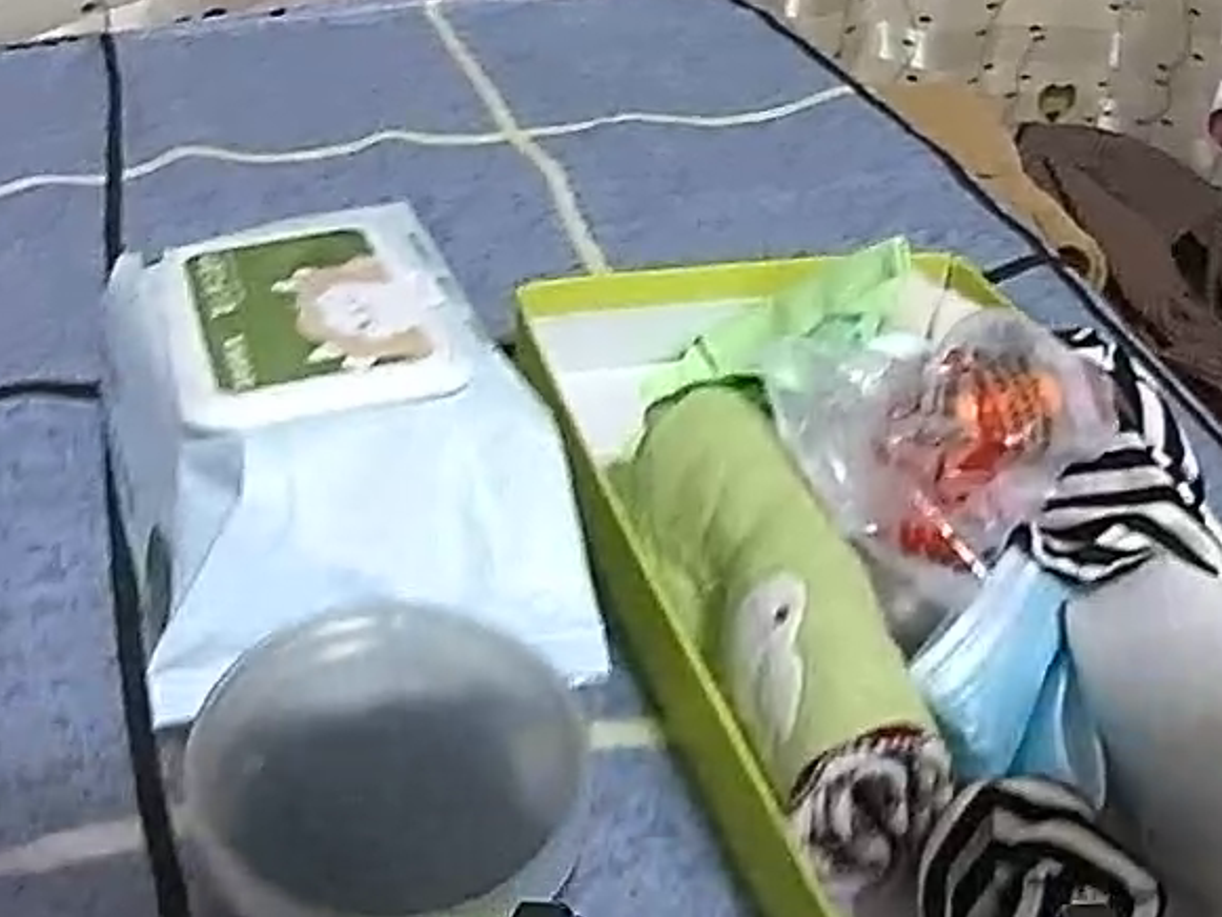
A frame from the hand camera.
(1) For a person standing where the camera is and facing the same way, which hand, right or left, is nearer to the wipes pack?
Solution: Left.
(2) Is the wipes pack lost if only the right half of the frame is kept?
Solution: Yes.
